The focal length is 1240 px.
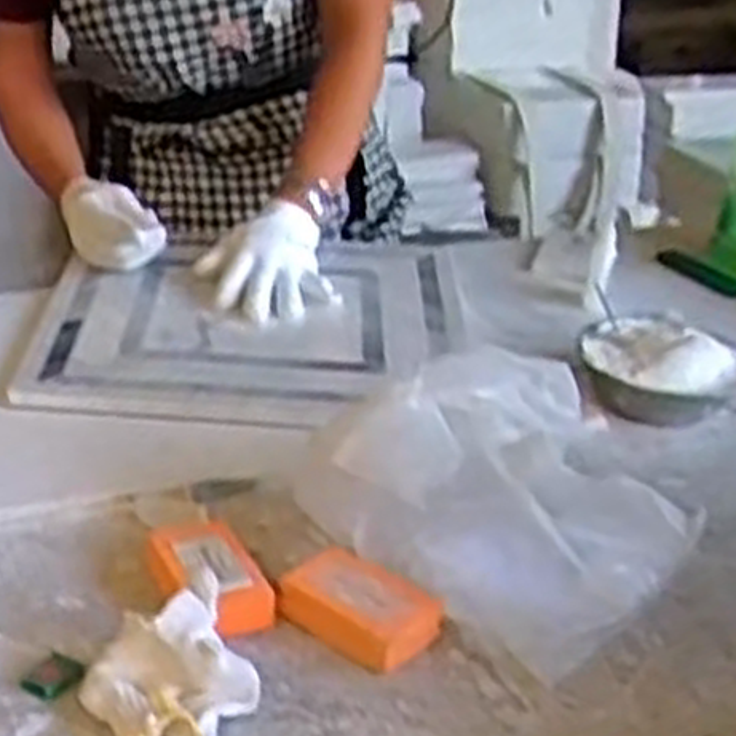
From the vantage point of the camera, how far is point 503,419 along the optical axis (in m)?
0.84

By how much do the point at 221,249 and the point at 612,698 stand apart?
64.1cm

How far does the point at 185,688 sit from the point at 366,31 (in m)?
0.78

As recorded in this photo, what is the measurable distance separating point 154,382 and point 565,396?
0.36 m

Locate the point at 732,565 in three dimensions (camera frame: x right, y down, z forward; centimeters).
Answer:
(25.1, 14.0, 88.9)

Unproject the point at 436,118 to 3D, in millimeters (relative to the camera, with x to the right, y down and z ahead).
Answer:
(113, -432, 2324)

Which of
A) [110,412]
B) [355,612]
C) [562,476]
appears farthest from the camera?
[110,412]

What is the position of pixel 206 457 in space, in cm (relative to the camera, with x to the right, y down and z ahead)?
(-12.3, 6.8, 94.1)

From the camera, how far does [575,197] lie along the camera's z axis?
226.6cm

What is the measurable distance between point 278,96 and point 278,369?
397 mm

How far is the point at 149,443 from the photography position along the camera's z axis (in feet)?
3.13

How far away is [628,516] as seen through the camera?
0.88 m

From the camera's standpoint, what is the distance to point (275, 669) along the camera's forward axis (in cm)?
75.3

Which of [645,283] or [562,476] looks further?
[645,283]

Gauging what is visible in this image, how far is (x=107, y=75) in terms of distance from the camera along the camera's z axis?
1.35 metres

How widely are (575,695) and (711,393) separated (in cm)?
35.4

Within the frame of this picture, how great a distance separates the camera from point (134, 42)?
129.6 centimetres

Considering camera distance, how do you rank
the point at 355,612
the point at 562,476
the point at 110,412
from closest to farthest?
1. the point at 355,612
2. the point at 562,476
3. the point at 110,412

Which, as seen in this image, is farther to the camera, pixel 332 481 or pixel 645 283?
pixel 645 283

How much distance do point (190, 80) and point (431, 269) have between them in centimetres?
31.5

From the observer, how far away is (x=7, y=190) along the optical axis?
197.6 centimetres

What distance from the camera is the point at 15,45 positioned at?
1337mm

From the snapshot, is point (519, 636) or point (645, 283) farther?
point (645, 283)
